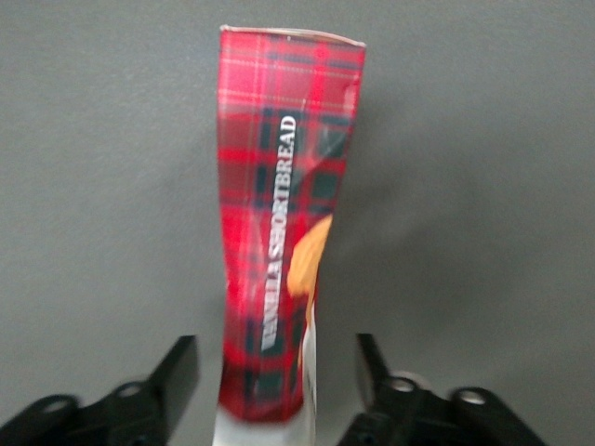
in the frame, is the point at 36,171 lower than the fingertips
No.

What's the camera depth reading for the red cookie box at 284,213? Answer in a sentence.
From the lens, the red cookie box at 284,213 is about 4.2 in away.

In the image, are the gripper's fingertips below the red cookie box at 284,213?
Yes.

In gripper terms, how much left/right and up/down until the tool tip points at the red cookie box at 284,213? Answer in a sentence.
You point straight at the red cookie box at 284,213 after moving 0.3 in to the right and 2.6 in up.

